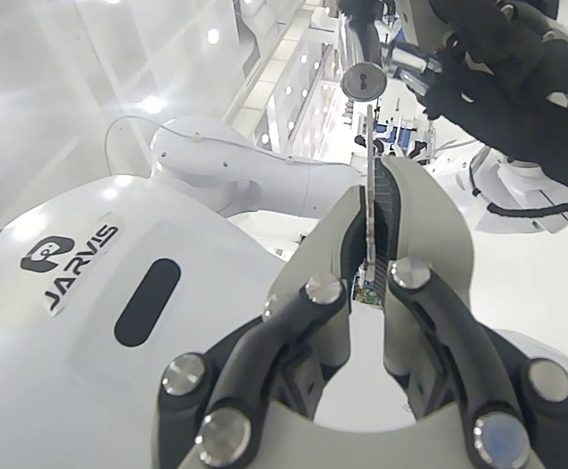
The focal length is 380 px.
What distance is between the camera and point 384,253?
110 millimetres

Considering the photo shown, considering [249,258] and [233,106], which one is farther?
[233,106]

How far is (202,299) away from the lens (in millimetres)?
335

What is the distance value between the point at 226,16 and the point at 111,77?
75.94 inches

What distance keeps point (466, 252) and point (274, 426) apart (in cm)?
6.1

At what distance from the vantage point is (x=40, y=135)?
3.318m

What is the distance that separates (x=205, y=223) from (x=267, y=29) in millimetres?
5926

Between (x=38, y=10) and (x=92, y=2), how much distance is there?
51.9cm

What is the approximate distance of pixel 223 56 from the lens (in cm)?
494.4

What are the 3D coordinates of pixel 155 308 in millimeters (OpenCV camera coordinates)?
(-96, 55, 313)

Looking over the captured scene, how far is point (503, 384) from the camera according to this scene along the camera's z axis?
0.207 ft

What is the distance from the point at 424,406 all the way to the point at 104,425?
25.0 centimetres

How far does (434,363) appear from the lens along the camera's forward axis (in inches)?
3.05

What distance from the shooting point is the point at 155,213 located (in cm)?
35.8

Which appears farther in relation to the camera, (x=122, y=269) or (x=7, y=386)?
(x=122, y=269)

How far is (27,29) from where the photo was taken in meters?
2.943

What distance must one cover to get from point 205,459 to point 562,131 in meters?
0.171

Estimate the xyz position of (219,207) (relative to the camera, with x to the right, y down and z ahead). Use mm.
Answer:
(-82, -37, 510)

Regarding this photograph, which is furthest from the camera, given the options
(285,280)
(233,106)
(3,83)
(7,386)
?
(233,106)

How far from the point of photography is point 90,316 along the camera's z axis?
287mm

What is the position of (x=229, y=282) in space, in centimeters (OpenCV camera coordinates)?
(-4.7, 4.2, 35.7)

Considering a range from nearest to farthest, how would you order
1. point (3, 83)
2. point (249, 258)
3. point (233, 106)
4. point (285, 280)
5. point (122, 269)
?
point (285, 280)
point (122, 269)
point (249, 258)
point (3, 83)
point (233, 106)

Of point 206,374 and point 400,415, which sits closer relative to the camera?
point 206,374
